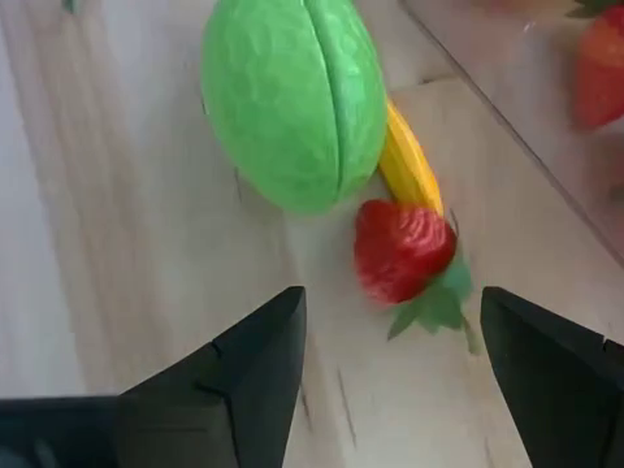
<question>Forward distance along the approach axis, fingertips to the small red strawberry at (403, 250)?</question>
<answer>around 9 millimetres</answer>
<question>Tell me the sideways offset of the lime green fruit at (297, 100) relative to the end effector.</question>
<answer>left 27 millimetres</answer>
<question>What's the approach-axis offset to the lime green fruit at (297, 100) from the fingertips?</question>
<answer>around 9 millimetres</answer>
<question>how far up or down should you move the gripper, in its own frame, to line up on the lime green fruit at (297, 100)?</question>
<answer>up 50 millimetres</answer>
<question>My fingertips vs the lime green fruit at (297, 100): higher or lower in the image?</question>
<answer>lower</answer>
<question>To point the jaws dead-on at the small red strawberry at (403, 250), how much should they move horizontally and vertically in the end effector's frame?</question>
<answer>left 0 millimetres, up 12 millimetres</answer>
